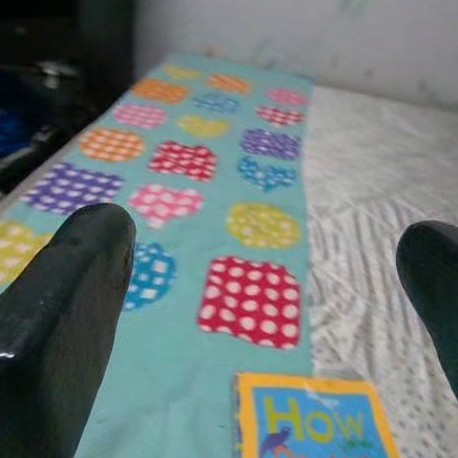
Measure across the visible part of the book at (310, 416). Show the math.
Actual size ≈ 16.7 cm
Endpoints: (235, 416), (384, 416)
Apparent size = 384 − 235 = 149 px
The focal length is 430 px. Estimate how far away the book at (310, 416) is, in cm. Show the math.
Depth = focal length × actual size / apparent size = 430 × 16.7 / 149 = 48.2 cm
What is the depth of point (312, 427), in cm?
44.6
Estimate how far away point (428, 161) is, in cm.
106.1
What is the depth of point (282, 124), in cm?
110.4
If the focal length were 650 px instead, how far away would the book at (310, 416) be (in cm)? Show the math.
Depth = focal length × actual size / apparent size = 650 × 16.7 / 149 = 72.9 cm
